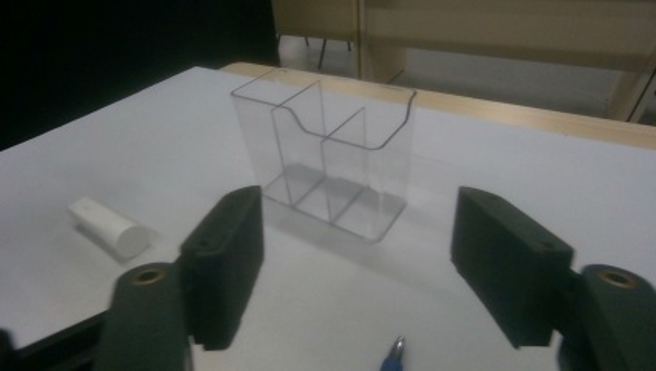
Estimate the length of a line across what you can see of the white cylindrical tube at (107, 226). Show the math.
True span ≈ 2.2 cm
Edge pixels: (99, 237), (117, 214)
Span in the image = sqrt((117 - 99)^2 + (237 - 214)^2) = 29 px
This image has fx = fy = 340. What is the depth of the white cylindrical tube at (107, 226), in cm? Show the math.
Distance = focal length * true span / span in the image = 340 * 2.2 / 29 = 25.8 cm
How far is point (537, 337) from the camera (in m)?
0.072
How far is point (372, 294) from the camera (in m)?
0.225
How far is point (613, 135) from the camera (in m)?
0.378
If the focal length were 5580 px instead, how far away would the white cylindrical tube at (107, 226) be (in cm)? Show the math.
Distance = focal length * true span / span in the image = 5580 * 2.2 / 29 = 423.3 cm
